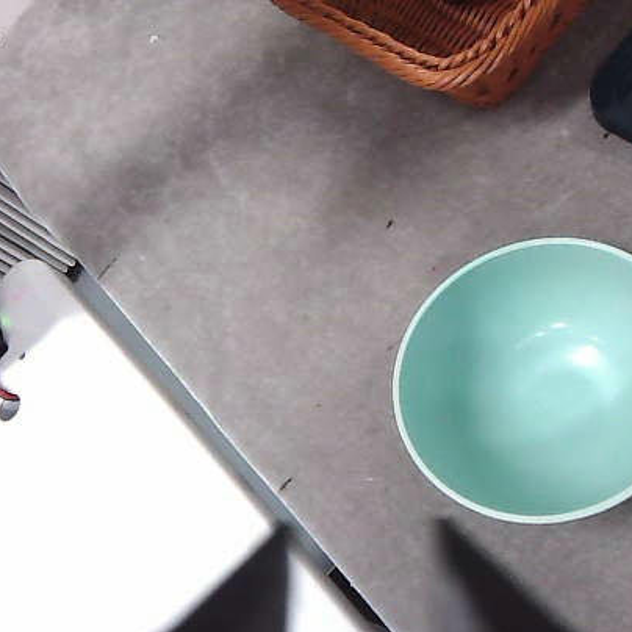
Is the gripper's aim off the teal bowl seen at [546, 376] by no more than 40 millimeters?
no
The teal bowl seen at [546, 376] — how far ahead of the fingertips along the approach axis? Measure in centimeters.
20.5
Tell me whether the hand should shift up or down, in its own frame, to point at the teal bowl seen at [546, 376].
down
